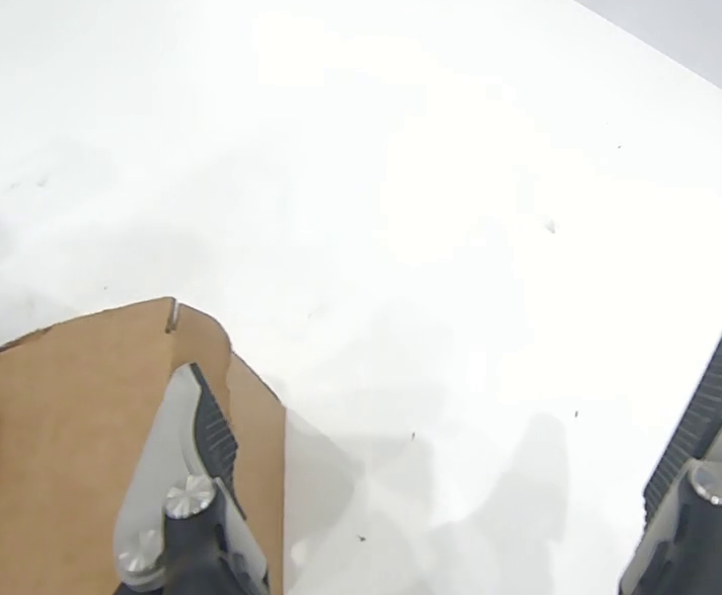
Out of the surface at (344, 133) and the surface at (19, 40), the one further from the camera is the surface at (19, 40).
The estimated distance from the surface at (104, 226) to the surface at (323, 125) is 13.5cm.
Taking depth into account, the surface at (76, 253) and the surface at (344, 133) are 16.0cm apart.
